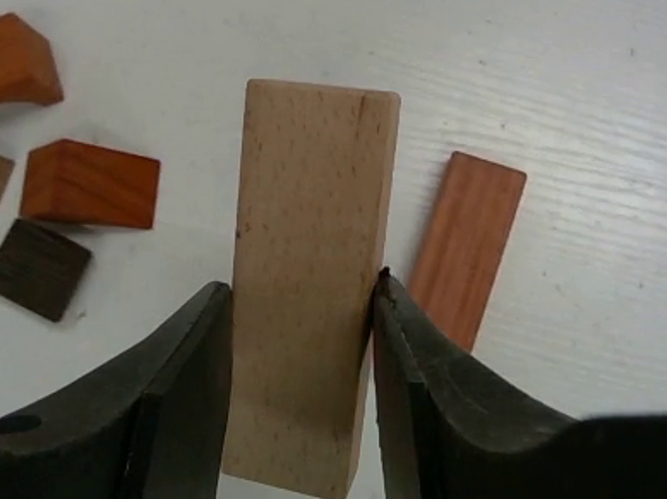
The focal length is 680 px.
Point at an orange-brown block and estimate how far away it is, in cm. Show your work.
Position in the image: (78, 182)
Endpoints: (26, 176), (157, 193)
Span in the image = sqrt((157 - 26)^2 + (193 - 176)^2) = 132 px
Actual span: about 5.3 cm
Depth = focal length * actual span / span in the image = 680 * 5.3 / 132 = 27.3 cm
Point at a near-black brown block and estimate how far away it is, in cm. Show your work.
Position in the image: (36, 270)
Endpoints: (19, 304), (55, 232)
Span in the image = sqrt((55 - 19)^2 + (304 - 232)^2) = 80 px
Actual span: about 3.1 cm
Depth = focal length * actual span / span in the image = 680 * 3.1 / 80 = 26.4 cm
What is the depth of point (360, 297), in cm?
14.3
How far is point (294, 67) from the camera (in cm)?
28.5
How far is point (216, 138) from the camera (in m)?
0.282
